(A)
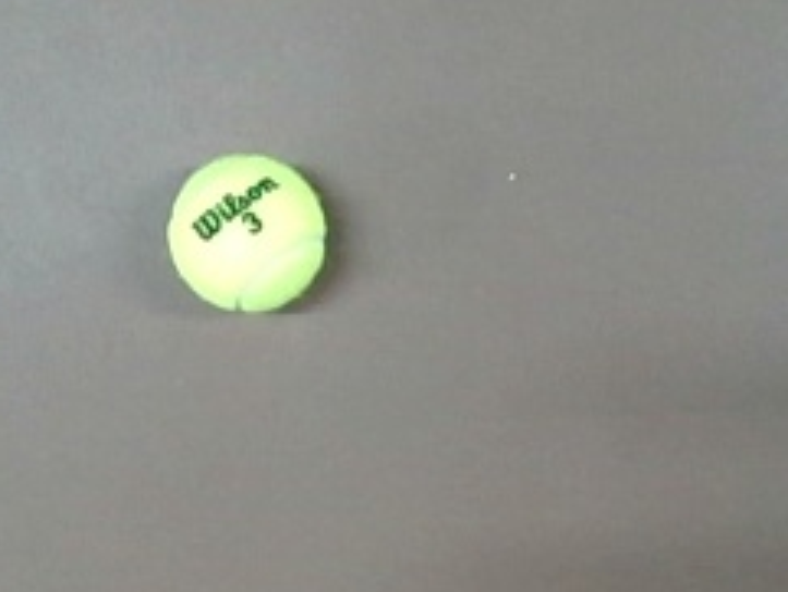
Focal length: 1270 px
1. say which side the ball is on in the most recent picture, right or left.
left
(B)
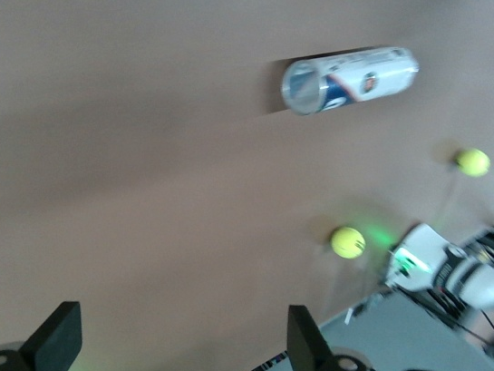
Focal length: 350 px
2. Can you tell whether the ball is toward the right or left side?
right
